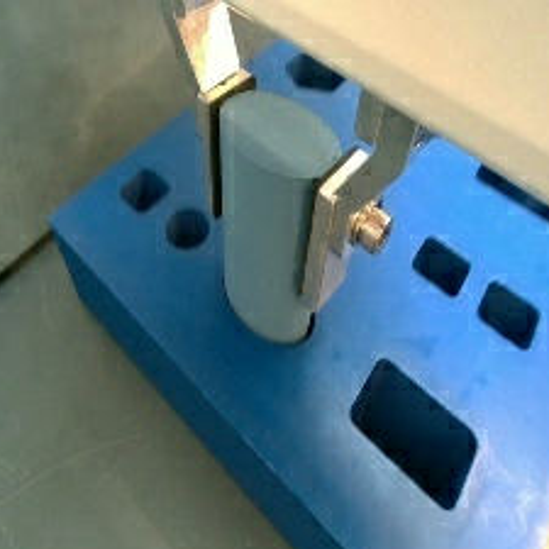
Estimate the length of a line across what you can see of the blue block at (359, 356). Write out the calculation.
True size ≈ 18.9 cm
Edges: (227, 470), (529, 211)
Size in pixels = √((529 − 227)² + (470 − 211)²) = 398 px
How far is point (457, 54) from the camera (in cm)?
6.4
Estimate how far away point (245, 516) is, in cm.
18.0
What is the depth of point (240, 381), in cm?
15.7
